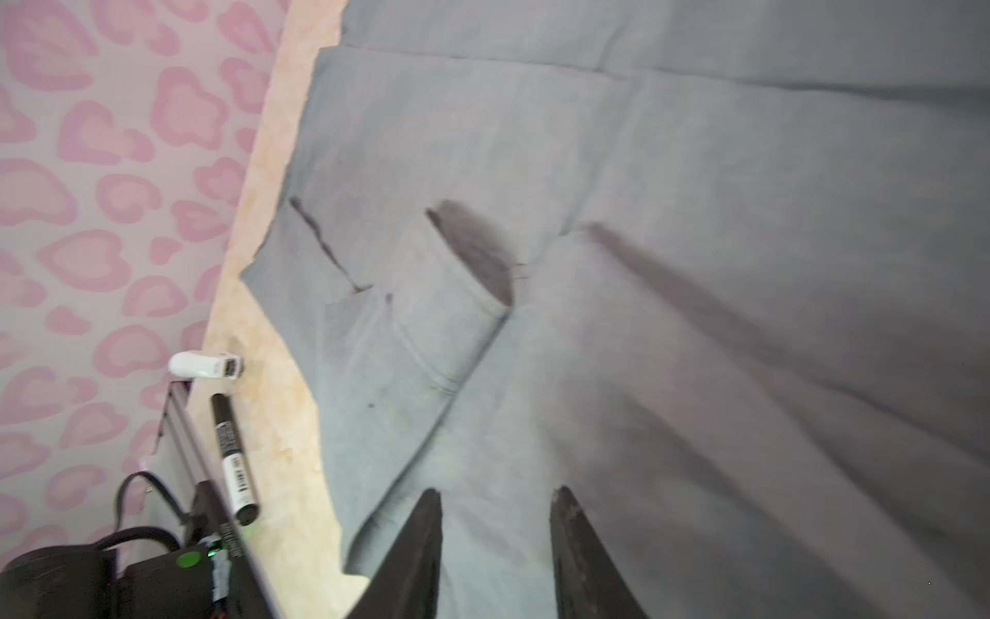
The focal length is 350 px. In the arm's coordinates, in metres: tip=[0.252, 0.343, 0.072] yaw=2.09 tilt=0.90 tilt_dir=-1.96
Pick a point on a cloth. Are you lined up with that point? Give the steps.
Cloth: pixel (642, 214)
Going straight down, the gripper lands at: (570, 472)
Error right in the image ≈ 0.033 m
Error up in the image ≈ 0.092 m
Image right, in the arm's axes = (cos(yaw), sin(yaw)) = (cos(2.09), sin(2.09)) = (-0.496, 0.868)
Image up, in the arm's axes = (-sin(yaw), cos(yaw)) = (-0.868, -0.496)
Move = error right · image right + error up · image up = 0.033 · (-0.496, 0.868) + 0.092 · (-0.868, -0.496) = (-0.096, -0.017) m
Goal = tip + move = (0.252, 0.343) + (-0.096, -0.017) = (0.156, 0.326) m
Distance to move = √((-0.096)² + (-0.017)²) = 0.097 m
Lined up (within 0.02 m)? 0.097 ≥ 0.02, so no
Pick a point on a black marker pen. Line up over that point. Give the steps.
Black marker pen: pixel (232, 455)
Going straight down, the gripper lands at: (570, 472)
Error right in the image ≈ -0.343 m
Error up in the image ≈ -0.030 m (as if seen from straight overhead; perspective puts the point's pixel above the landing spot)
Image right, in the arm's axes = (cos(yaw), sin(yaw)) = (cos(2.09), sin(2.09)) = (-0.496, 0.868)
Image up, in the arm's axes = (-sin(yaw), cos(yaw)) = (-0.868, -0.496)
Move = error right · image right + error up · image up = -0.343 · (-0.496, 0.868) + (-0.030) · (-0.868, -0.496) = (0.196, -0.283) m
Goal = tip + move = (0.252, 0.343) + (0.196, -0.283) = (0.448, 0.060) m
Distance to move = √(0.196² + (-0.283)²) = 0.344 m
Lined up before moving (within 0.02 m)? 0.344 ≥ 0.02, so no
